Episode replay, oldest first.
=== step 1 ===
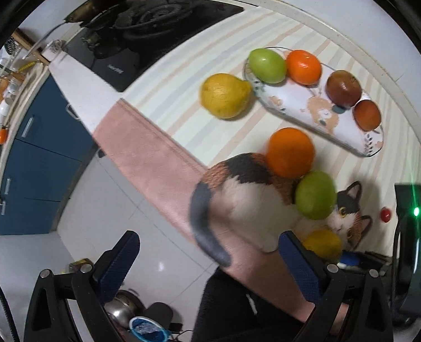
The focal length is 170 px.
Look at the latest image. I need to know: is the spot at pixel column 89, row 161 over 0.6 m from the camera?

Yes

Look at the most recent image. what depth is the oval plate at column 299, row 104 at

0.227 m

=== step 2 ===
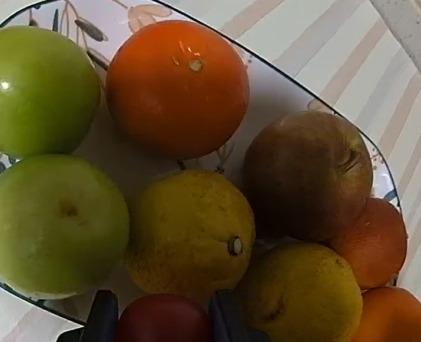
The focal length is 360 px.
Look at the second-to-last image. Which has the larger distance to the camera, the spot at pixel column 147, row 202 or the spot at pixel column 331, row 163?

The spot at pixel column 147, row 202

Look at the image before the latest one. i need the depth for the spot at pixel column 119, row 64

0.290 m

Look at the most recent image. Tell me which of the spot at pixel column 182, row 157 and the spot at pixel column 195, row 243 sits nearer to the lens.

The spot at pixel column 195, row 243

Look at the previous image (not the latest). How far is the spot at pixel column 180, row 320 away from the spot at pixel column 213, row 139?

1.263 m

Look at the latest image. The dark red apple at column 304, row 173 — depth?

0.153 m

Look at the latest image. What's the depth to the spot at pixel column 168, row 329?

0.100 m

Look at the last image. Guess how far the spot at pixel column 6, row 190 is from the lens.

0.101 m

